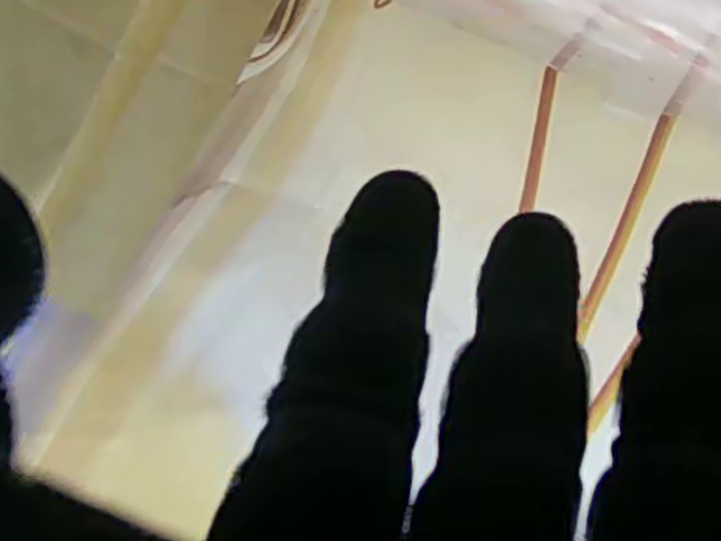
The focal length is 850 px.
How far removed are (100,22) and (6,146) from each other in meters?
0.09

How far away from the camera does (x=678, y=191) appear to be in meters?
0.54

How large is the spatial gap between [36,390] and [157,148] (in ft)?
1.09

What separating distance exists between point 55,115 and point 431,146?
28.8 cm

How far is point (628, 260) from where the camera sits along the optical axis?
56.2cm

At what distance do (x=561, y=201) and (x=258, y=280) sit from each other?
26.5 cm

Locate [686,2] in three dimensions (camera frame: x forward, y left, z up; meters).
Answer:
(0.217, -0.088, 0.073)

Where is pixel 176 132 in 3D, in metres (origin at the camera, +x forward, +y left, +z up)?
(0.549, 0.116, 0.089)

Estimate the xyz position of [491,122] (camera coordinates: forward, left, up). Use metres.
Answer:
(0.637, -0.102, 0.115)

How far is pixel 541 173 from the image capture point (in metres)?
0.61

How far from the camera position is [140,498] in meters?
0.72

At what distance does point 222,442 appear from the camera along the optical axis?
0.70m

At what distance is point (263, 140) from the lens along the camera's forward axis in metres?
0.75

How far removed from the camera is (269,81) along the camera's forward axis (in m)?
0.75

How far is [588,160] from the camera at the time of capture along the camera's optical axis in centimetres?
58.5

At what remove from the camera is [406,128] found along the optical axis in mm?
681
